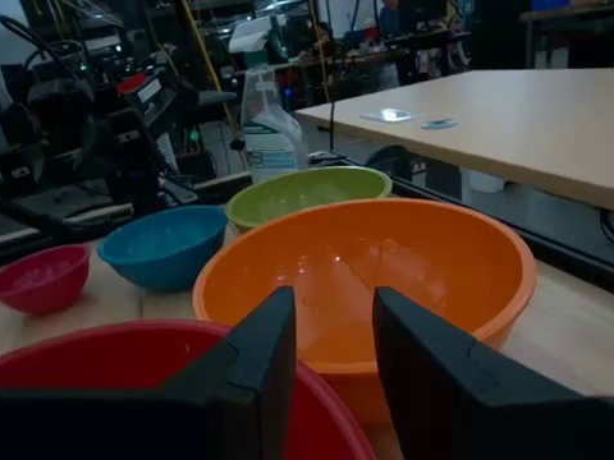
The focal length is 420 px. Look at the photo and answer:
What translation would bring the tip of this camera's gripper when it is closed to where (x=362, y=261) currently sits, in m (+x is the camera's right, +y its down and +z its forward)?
(0.044, 0.009, 0.270)

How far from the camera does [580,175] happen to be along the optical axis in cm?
50.3

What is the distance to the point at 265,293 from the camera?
356 mm

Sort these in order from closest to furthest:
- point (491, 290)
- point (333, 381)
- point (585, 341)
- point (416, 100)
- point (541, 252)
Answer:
point (333, 381) → point (491, 290) → point (585, 341) → point (541, 252) → point (416, 100)

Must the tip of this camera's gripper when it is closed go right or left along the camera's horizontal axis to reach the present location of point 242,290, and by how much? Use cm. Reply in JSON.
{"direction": "left", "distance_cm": 5.9}

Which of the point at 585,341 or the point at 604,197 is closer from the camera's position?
the point at 585,341

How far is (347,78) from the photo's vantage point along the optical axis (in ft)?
14.365

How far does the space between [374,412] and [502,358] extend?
17.8 centimetres

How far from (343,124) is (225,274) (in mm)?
834

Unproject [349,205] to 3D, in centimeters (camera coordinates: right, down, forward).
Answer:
(3.8, -2.2, 37.6)

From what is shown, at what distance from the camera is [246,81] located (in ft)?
1.978

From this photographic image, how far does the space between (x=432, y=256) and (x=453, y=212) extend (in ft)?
0.130

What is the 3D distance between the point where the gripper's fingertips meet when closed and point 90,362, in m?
0.169

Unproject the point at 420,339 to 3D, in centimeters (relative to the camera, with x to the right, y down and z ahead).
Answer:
(2.0, 2.0, 7.5)

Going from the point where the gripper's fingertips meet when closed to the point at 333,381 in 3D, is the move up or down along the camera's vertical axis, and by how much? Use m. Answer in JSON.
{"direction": "down", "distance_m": 0.056}

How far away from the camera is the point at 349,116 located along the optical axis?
3.741 ft

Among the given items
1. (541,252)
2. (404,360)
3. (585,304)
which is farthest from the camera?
(541,252)

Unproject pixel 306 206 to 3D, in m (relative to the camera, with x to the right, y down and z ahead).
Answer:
(-0.001, -0.032, 0.563)

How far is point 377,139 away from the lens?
0.931 m

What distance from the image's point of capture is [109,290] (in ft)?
1.653

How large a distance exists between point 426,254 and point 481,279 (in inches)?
2.38

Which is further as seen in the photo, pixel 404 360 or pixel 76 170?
pixel 76 170

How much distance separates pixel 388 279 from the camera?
1.198 ft

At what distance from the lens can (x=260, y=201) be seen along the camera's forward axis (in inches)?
21.42

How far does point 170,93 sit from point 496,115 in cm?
64.2

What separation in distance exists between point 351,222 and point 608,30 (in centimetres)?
322.1

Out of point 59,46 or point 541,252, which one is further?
point 59,46
